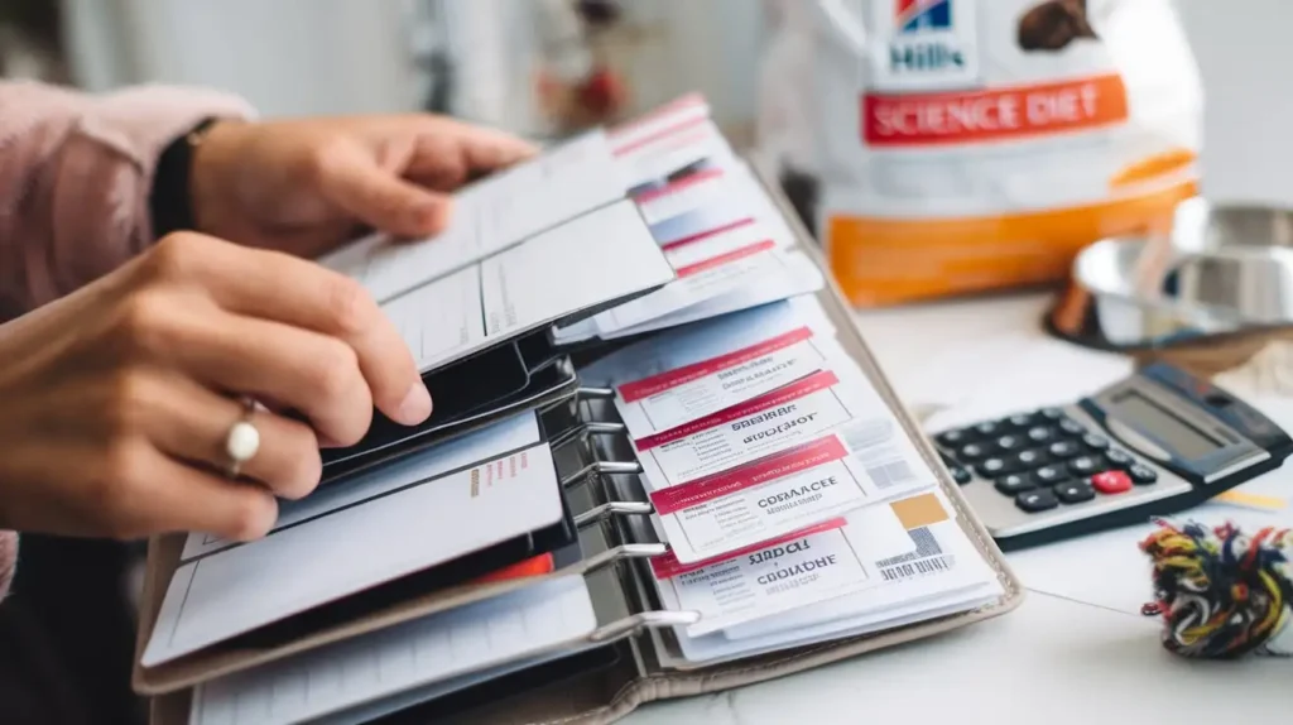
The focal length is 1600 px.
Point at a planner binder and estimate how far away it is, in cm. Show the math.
Pixel: (586, 555)
Endpoints: (140, 646), (955, 484)
Size in the image = √((955 - 140)² + (646 - 484)²) = 831 px
True size ≈ 22.2 cm
Depth = focal length × true size / size in the image = 1600 × 22.2 / 831 = 42.7 cm
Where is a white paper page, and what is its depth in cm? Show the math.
Pixel: (355, 550)
Endpoints: (153, 630), (556, 480)
Size in the image = √((556 - 153)² + (630 - 480)²) = 430 px
True size ≈ 11.1 cm
Depth = focal length × true size / size in the image = 1600 × 11.1 / 430 = 41.3 cm
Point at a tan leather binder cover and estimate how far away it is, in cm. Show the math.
Pixel: (618, 678)
Endpoints: (140, 691), (980, 523)
Size in the image = √((980 - 140)² + (691 - 523)²) = 857 px
True size ≈ 22.7 cm
Depth = focal length × true size / size in the image = 1600 × 22.7 / 857 = 42.4 cm
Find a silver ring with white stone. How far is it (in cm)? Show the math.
Pixel: (243, 440)
Endpoints: (234, 478), (250, 398)
Size in the image = √((250 - 234)² + (478 - 398)²) = 82 px
True size ≈ 2.0 cm
Depth = focal length × true size / size in the image = 1600 × 2.0 / 82 = 39.0 cm
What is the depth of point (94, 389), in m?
0.40
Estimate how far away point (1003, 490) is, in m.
0.48
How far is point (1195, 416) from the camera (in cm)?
50.3
